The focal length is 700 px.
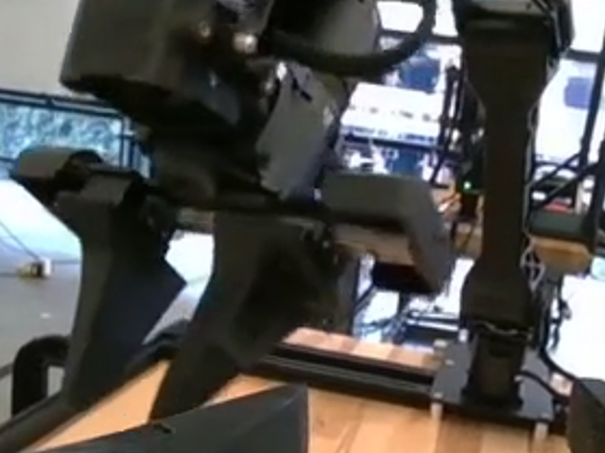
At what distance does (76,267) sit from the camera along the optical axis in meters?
4.161

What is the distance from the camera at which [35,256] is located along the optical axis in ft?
13.660

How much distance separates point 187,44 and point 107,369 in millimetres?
121

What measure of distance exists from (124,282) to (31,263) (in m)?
3.973

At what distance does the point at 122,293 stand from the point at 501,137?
0.428 m

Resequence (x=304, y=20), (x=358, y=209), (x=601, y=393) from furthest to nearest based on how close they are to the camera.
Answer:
(x=304, y=20)
(x=358, y=209)
(x=601, y=393)

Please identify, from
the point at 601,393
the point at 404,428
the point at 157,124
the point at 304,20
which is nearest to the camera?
the point at 601,393

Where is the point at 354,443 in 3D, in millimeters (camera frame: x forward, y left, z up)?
(637, -49, -202)

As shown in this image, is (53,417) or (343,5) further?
(53,417)

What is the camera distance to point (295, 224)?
0.792ft

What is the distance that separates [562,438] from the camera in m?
0.681

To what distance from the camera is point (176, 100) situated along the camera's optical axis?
0.235 m

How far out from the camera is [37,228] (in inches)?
173.96

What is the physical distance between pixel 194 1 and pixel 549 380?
0.650 m

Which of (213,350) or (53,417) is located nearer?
(213,350)

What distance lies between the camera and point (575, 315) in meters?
3.390

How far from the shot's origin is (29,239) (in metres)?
4.400

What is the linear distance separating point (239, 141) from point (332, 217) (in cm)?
4.7

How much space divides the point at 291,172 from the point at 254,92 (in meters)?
0.035

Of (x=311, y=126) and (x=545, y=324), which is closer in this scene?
(x=311, y=126)

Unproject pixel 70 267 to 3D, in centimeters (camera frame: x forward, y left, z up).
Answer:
(418.7, 132.1, -24.6)

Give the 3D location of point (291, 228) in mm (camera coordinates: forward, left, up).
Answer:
(240, 3, -1)

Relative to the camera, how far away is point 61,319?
3308mm
